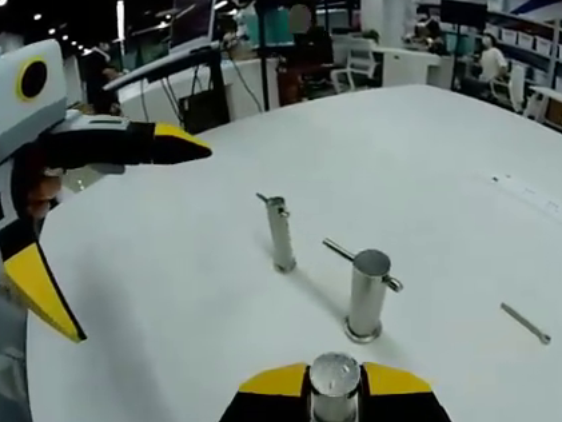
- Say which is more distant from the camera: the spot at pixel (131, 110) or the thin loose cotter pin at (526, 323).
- the spot at pixel (131, 110)
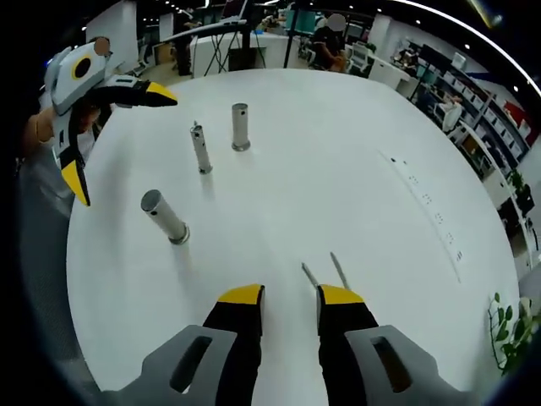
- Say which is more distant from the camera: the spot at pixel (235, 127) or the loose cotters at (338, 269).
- the spot at pixel (235, 127)
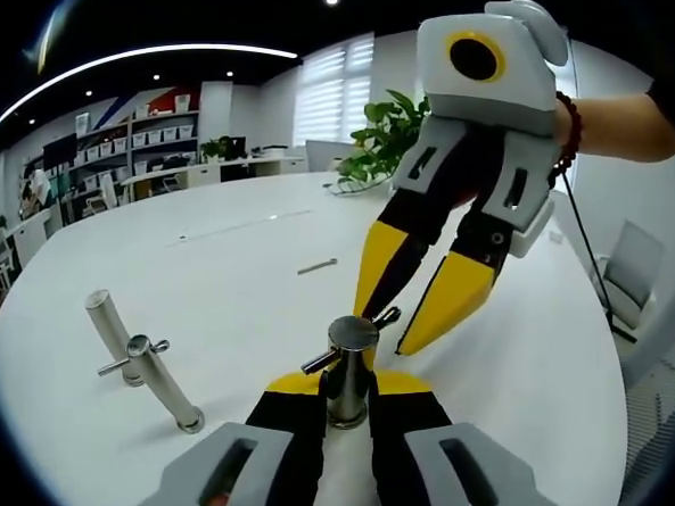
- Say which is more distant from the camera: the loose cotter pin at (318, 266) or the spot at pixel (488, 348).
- the loose cotter pin at (318, 266)
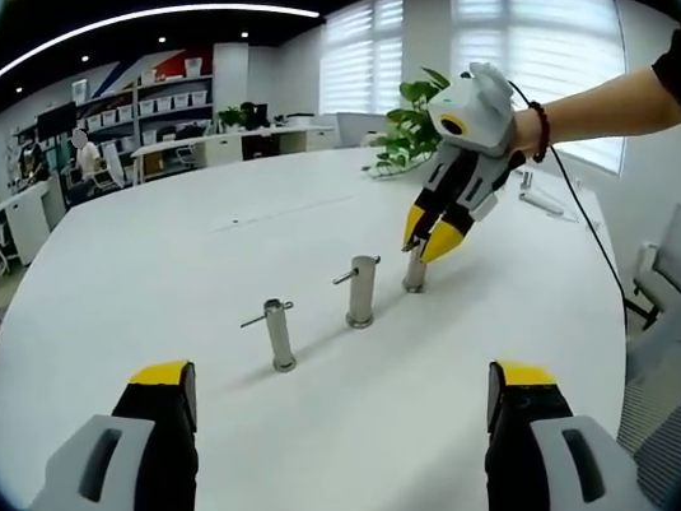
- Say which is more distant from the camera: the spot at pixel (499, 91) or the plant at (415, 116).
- the plant at (415, 116)
